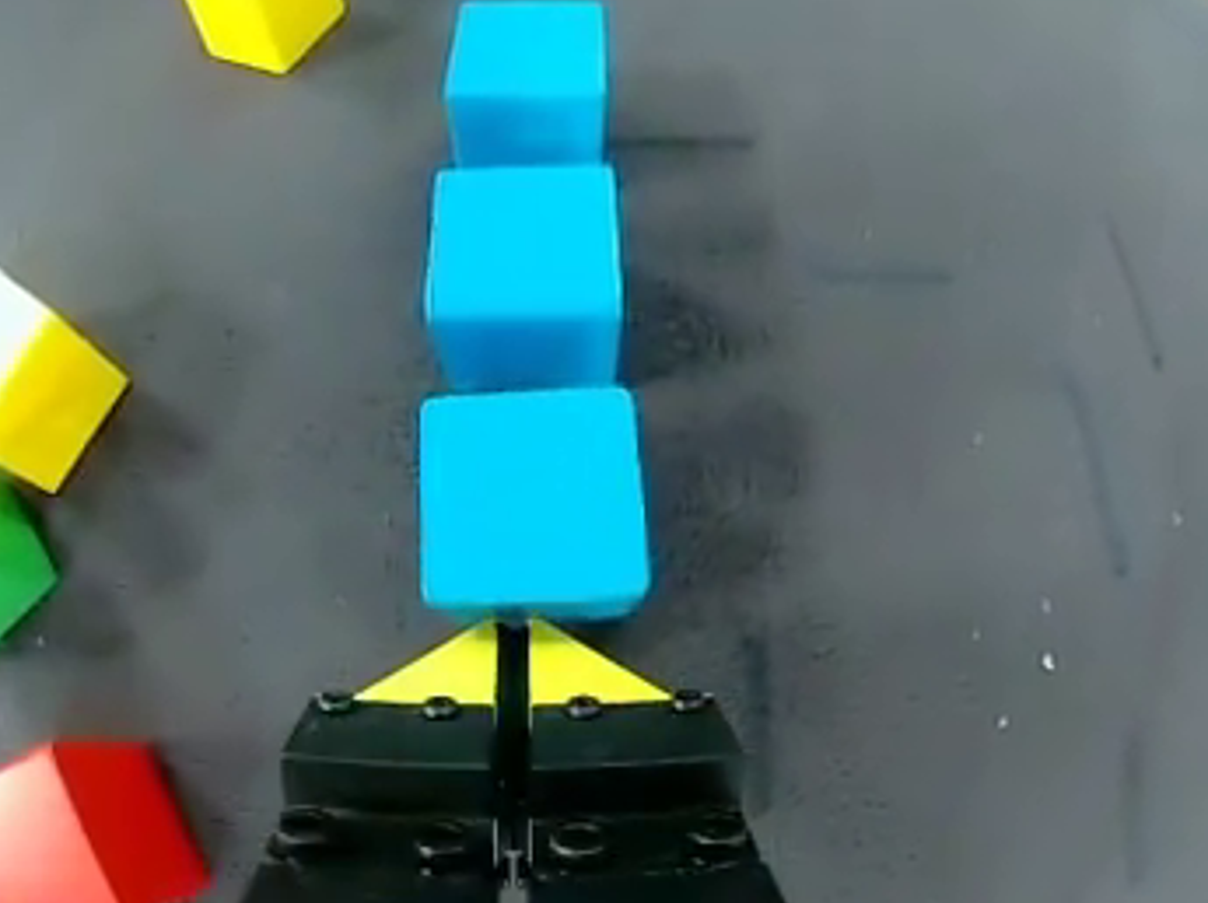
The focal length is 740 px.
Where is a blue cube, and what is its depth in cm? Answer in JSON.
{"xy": [530, 474], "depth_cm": 9.8}
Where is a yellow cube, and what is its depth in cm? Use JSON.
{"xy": [15, 383], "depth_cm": 10.9}
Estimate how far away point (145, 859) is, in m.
0.084
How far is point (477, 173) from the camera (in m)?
0.121
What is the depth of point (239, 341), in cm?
14.3
